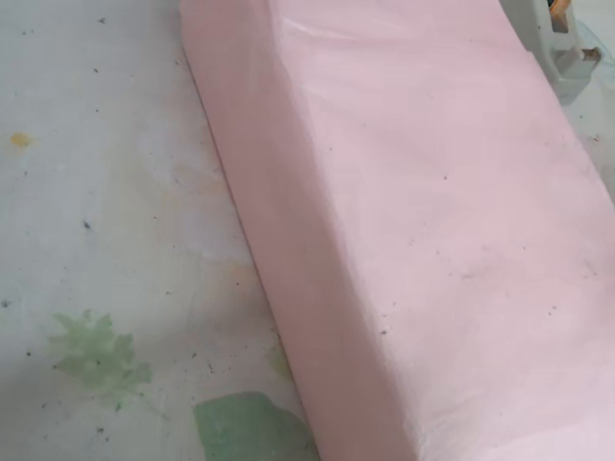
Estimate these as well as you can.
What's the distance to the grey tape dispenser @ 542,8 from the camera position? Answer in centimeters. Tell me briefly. The range from the camera to the grey tape dispenser @ 542,8 is 36.0 centimeters.
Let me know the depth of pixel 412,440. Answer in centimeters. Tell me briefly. Measured from the camera, pixel 412,440 is 13.6 centimeters away.
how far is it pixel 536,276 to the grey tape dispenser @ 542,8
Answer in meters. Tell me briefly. Pixel 536,276 and the grey tape dispenser @ 542,8 are 0.269 meters apart.
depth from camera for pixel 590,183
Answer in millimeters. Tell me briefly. The camera sees pixel 590,183 at a depth of 210 millimeters.
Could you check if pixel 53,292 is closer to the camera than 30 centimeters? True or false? true
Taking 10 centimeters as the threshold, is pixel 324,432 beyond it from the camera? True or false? true
